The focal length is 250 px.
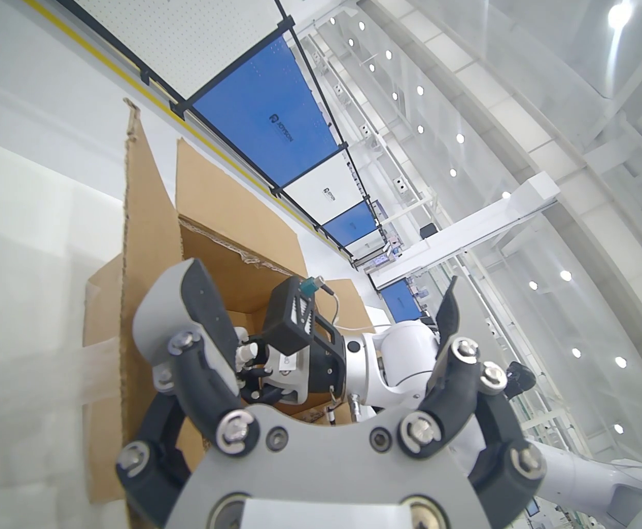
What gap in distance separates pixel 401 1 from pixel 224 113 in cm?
668.1

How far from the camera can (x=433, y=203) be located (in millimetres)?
6705

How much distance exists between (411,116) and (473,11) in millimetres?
2646

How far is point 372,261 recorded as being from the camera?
6243 mm

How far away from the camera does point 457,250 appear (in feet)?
18.560

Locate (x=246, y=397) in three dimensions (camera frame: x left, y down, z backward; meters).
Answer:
(0.077, 0.137, -0.251)

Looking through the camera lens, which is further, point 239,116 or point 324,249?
point 324,249

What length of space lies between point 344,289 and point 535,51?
6.211 m

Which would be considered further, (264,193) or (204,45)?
(264,193)

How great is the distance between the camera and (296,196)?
138.33 inches

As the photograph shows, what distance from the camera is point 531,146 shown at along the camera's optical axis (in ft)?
14.452

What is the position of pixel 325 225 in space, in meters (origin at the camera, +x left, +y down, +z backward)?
(-0.081, -0.700, -4.375)

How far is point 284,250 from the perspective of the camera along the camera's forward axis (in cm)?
46.9

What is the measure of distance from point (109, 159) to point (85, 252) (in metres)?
1.336

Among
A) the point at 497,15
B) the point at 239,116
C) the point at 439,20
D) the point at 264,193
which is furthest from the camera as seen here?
the point at 439,20

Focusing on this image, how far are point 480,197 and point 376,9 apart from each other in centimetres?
551.2

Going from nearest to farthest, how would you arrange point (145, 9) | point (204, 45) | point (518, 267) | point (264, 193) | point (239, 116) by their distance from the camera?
1. point (145, 9)
2. point (204, 45)
3. point (239, 116)
4. point (264, 193)
5. point (518, 267)

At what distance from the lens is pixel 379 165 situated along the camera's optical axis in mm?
6728

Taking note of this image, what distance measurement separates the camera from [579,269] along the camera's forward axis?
14.692 ft

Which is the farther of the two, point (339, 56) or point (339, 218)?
point (339, 56)

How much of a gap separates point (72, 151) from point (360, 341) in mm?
1547

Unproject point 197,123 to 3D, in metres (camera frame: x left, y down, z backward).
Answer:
(1.164, -1.328, -2.288)

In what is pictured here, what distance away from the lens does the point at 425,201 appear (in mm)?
6656
